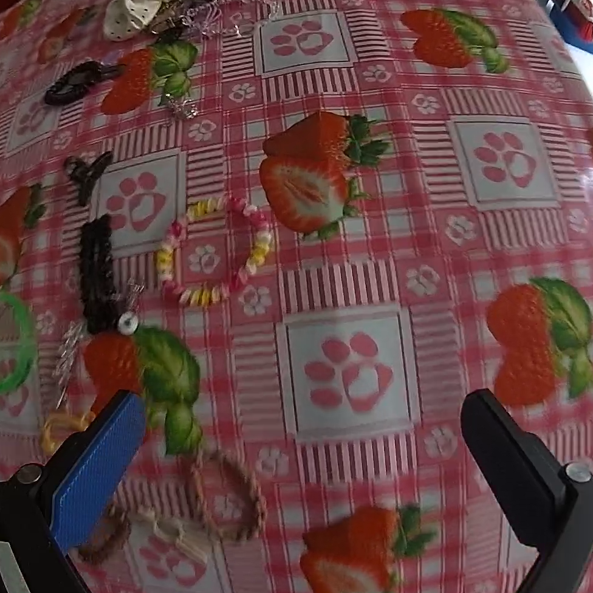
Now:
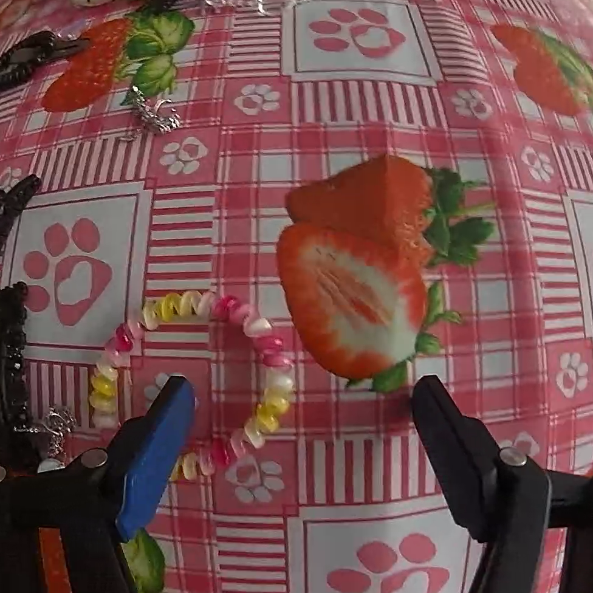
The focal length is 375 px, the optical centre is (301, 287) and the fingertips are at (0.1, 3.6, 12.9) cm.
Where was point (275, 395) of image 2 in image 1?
[262, 243]
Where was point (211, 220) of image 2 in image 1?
[222, 162]
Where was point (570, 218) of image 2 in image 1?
[452, 133]
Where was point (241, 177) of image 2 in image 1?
[237, 137]
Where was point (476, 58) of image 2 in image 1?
[383, 42]
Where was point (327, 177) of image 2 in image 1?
[285, 129]
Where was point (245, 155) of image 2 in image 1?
[238, 125]
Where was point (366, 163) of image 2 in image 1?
[307, 118]
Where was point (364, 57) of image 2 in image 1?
[305, 55]
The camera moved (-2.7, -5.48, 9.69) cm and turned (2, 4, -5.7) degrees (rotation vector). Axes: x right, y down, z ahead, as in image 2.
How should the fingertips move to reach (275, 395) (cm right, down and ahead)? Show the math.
Same point in image 1: (262, 243)
Lens distortion: small
Corrected for the turn = (262, 243) rotated by (-2, -4, 5.7) degrees = (239, 251)
Disparity in y = 251 - 395 = -144 px
Pixels from centre = 251 - 287 = -36 px
Depth = (focal length × move down - pixels from centre × move ahead) / disparity = (375 × (-5.48) - (-36) × 9.69) / (-144) = (-2055 - (-348.84)) / (-144) = -1706.16 / (-144) = 11.8 cm
Right of the camera ≈ -0.9 cm
Down from the camera ≈ 3.6 cm
From the fingertips = (right, down, depth) - fingertips = (-0.9, 3.6, 11.8) - (0.1, 3.6, 12.9) = (-1.0, 0.0, -1.1) cm
Between the fingers? yes
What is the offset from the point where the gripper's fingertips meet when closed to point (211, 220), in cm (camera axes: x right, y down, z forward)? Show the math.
Same point in image 1: (222, 162)
Lens distortion: too large to triangulate
Depth by eye ≈ 13.5 cm
Right of the camera ≈ -3.4 cm
Down from the camera ≈ -2.5 cm
From the fingertips = (right, down, depth) - fingertips = (-3.4, -2.5, 13.5) - (0.1, 3.6, 12.9) = (-3.5, -6.1, 0.6) cm
Between the fingers? no
